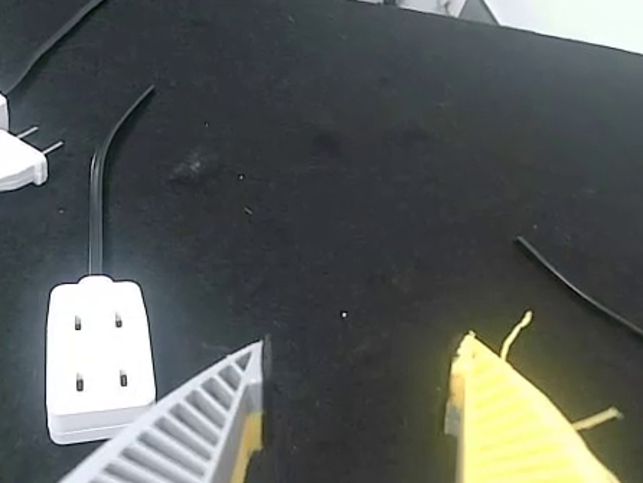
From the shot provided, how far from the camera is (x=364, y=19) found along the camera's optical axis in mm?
440

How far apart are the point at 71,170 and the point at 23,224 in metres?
0.036

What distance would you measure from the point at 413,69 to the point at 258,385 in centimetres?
34.1

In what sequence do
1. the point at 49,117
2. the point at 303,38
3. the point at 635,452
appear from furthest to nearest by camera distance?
the point at 303,38 > the point at 49,117 > the point at 635,452

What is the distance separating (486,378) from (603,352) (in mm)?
211

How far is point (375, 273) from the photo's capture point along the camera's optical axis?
28.3cm

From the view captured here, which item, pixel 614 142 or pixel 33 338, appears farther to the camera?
pixel 614 142

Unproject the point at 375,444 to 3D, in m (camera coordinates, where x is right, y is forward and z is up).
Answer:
(0.019, 0.230, -0.072)

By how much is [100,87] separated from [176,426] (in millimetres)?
266

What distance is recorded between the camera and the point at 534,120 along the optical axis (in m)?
0.403

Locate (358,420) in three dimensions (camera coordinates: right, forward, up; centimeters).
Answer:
(1.3, 23.4, -6.4)

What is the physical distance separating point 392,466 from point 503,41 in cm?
34.4

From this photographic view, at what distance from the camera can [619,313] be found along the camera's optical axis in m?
0.305

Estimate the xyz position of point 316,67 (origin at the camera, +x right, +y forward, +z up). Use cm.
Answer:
(-0.3, 38.4, 10.2)

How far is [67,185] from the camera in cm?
27.0

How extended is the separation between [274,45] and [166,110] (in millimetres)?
97

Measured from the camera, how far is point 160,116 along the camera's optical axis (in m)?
0.318

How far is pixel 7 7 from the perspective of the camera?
1.130ft

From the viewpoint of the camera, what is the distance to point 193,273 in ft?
0.842

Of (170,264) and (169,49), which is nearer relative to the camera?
(170,264)

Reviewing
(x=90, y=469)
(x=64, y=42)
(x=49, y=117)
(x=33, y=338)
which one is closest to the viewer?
(x=90, y=469)

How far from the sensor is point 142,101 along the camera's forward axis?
1.056 ft
